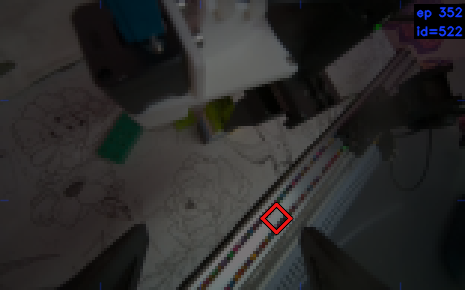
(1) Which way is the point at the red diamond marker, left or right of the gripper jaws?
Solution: Right
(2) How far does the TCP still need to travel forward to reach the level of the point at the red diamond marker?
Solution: 5.3 inches
